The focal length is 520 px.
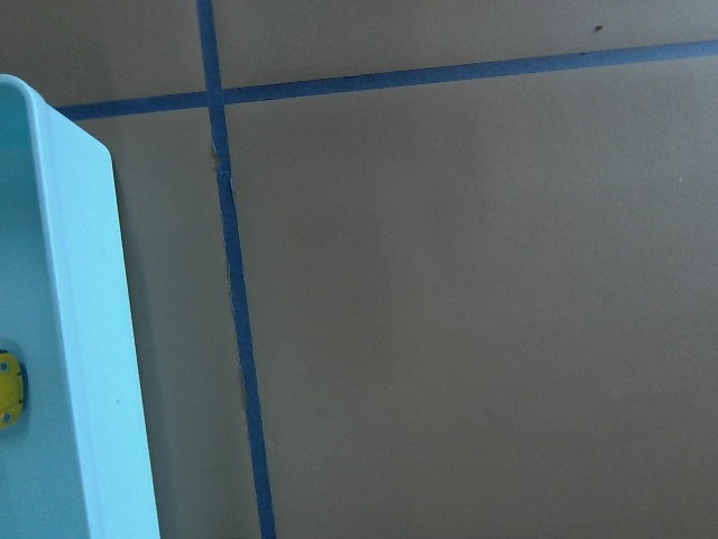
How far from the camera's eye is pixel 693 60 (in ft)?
1.161

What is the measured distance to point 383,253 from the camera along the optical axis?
1.145ft

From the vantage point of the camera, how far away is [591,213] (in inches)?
13.94

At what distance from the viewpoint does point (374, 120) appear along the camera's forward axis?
1.134 ft

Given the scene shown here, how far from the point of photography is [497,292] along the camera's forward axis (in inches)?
13.90

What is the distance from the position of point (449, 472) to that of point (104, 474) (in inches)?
8.45

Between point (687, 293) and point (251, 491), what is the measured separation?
328mm

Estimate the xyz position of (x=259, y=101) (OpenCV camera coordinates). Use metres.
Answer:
(-0.066, -0.110, 0.342)

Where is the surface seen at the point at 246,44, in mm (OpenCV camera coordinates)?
(-75, -147, 341)

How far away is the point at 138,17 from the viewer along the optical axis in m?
0.337

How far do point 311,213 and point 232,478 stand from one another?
0.186 m

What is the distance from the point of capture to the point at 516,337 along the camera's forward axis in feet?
1.163

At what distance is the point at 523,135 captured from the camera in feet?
1.150

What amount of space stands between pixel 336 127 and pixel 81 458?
240 millimetres

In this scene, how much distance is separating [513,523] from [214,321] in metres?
0.247

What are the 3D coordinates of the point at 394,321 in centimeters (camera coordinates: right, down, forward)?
(2.3, 3.6, 35.1)

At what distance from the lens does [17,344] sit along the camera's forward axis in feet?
1.092

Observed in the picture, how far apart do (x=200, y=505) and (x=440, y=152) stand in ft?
0.943
